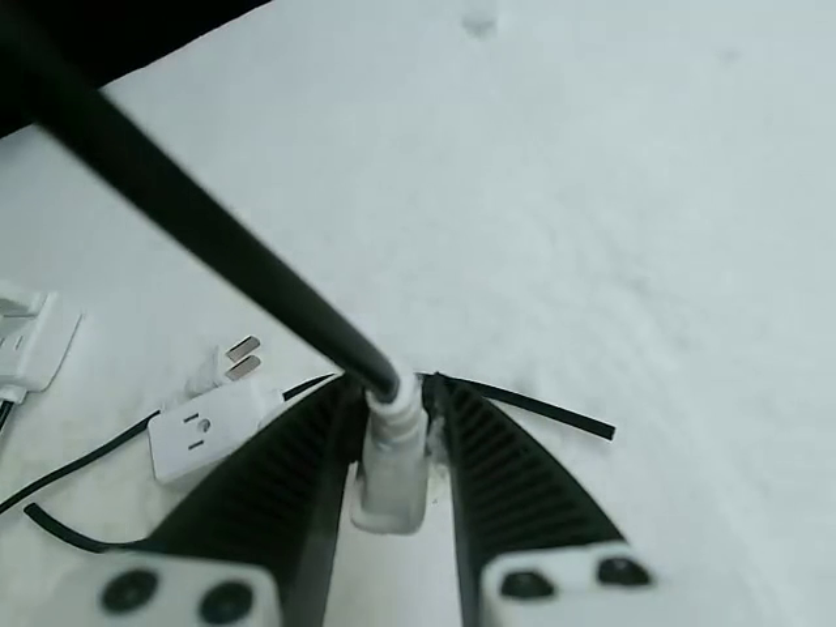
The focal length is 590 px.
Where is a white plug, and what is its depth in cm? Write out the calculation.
Pixel: (389, 481)
Opposite edges: (363, 446), (430, 455)
Apparent span = √((430 - 363)² + (455 - 446)²) = 68 px
Actual span ≈ 1.4 cm
Depth = focal length · actual span / apparent span = 590 · 1.4 / 68 = 12.1 cm
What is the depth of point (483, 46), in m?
0.307
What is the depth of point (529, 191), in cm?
25.8
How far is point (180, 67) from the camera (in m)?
0.379
